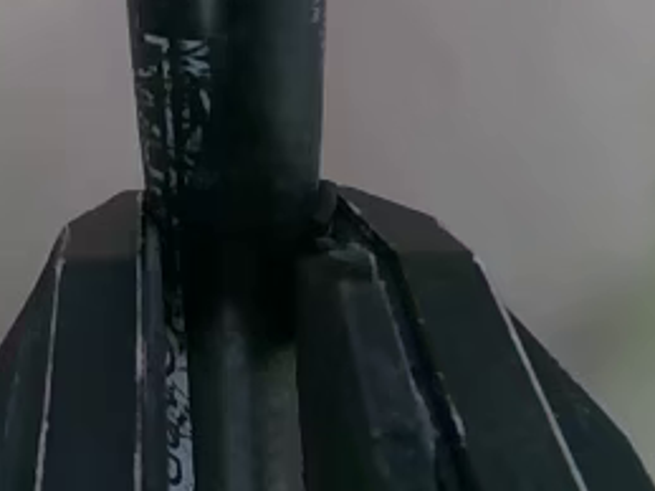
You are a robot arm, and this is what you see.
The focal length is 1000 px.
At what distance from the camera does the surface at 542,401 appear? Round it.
About 7 centimetres.
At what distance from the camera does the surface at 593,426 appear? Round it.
About 7 centimetres.
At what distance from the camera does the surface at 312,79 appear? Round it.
About 8 centimetres.
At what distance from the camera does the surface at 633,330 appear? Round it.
About 15 centimetres.
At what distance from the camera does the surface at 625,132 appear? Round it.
About 15 centimetres.
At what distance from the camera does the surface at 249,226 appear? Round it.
About 9 centimetres.
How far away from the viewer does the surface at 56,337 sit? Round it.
About 7 centimetres.
